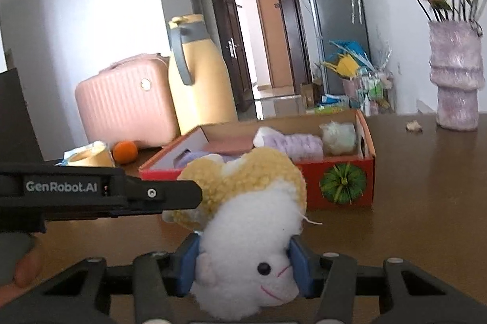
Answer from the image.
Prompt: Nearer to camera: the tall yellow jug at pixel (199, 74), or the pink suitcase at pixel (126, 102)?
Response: the tall yellow jug

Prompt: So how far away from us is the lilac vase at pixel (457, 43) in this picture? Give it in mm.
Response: about 447 millimeters

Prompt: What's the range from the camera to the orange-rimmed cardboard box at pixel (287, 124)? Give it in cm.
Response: about 56.2 centimeters

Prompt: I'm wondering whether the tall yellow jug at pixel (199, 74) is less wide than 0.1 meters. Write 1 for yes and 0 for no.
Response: 0

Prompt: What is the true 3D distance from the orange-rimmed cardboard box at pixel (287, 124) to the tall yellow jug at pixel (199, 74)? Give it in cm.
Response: about 21.8 centimeters

